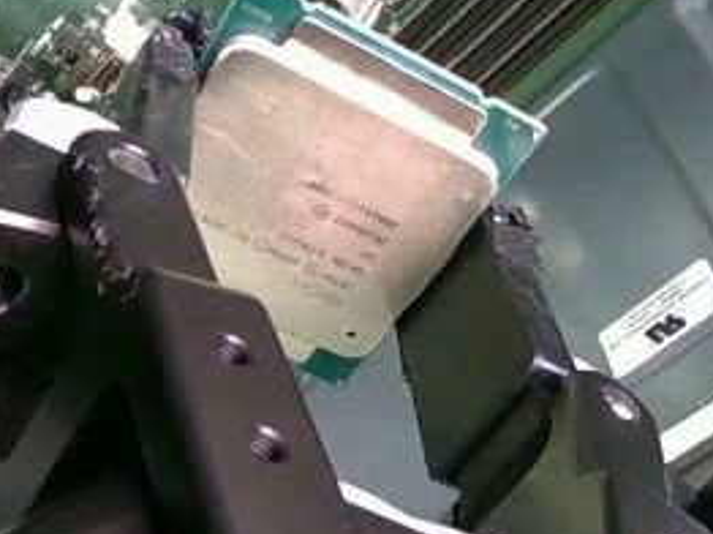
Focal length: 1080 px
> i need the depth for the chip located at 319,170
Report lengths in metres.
0.146 m
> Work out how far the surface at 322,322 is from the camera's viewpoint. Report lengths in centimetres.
16.0 cm
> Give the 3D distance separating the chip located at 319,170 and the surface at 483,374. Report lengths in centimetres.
3.5 cm
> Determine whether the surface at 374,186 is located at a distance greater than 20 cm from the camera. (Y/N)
N
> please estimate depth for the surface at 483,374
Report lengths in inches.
5.5 in
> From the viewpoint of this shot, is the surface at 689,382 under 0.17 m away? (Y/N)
N
